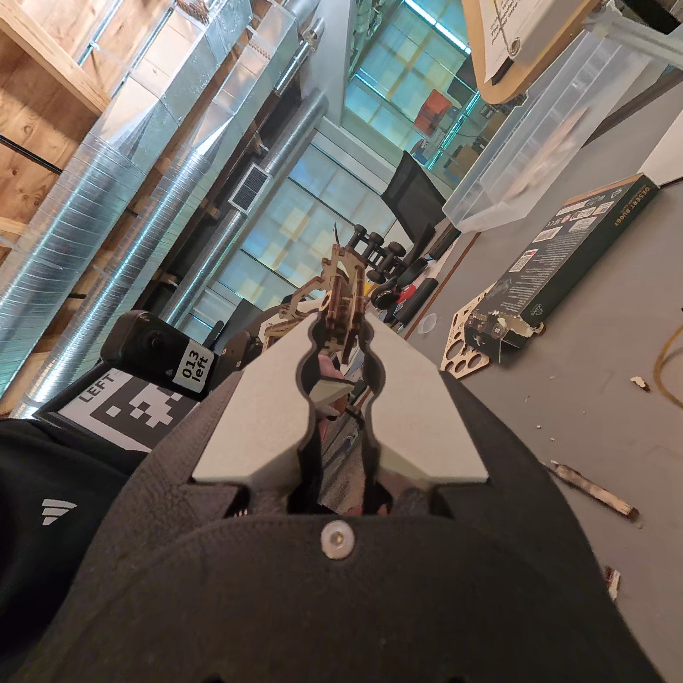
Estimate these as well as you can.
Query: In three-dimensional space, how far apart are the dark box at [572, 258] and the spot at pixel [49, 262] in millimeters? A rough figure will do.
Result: 3222mm or so.
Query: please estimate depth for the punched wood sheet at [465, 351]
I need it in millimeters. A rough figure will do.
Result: 387mm from the camera.
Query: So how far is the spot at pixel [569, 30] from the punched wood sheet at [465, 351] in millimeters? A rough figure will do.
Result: Looks like 305mm.
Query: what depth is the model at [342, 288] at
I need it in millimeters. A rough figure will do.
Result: Maybe 145mm.
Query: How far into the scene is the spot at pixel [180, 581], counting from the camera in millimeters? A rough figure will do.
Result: That's 44mm.
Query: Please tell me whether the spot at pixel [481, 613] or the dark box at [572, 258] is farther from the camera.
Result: The dark box at [572, 258] is more distant.
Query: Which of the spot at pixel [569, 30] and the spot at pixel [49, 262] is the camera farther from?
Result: The more distant is the spot at pixel [49, 262].
